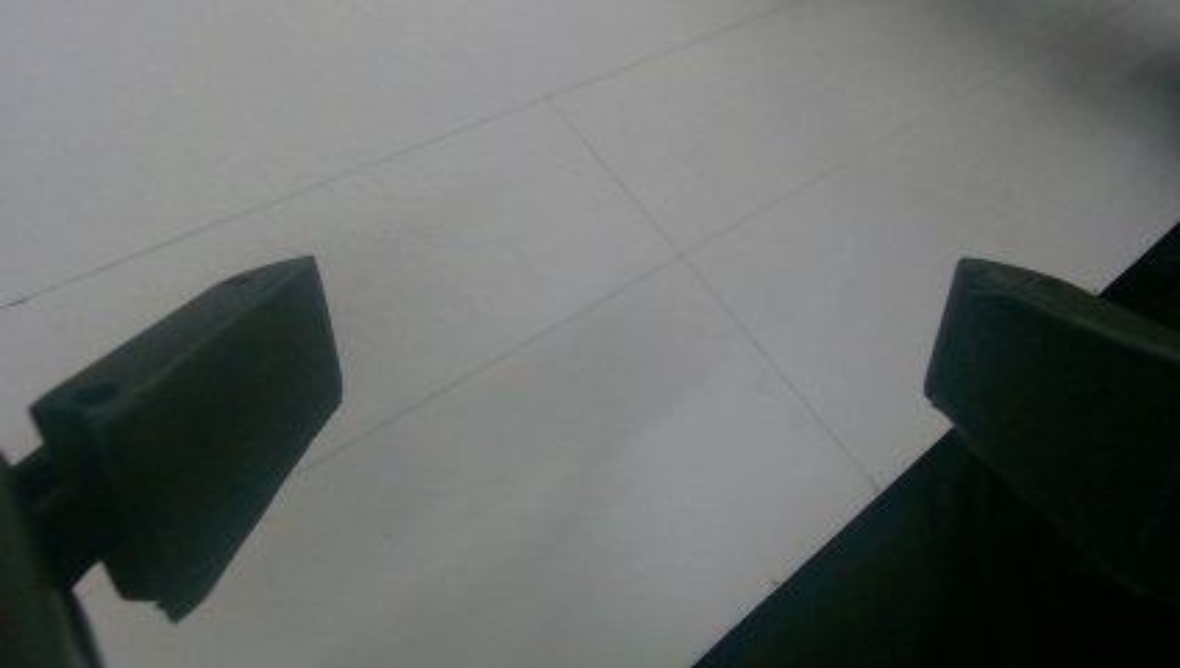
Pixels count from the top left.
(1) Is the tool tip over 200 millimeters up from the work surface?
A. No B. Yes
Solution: A
